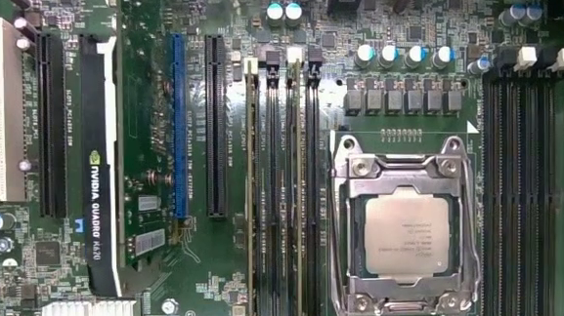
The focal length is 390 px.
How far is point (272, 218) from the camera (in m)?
0.198
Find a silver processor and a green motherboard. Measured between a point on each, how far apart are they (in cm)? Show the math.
Silver processor: at (405, 237), depth ≈ 19.6 cm
Green motherboard: at (176, 144), depth ≈ 18.8 cm
Gap across the image ≈ 12.2 cm
Depth gap = 19.6 - 18.8 = 0.8 cm
Total distance = sqrt(gap across the image^2 + depth gap^2) = sqrt(12.2^2 + 0.8^2) = 12.2 cm
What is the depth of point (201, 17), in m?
0.197
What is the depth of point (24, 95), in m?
0.193
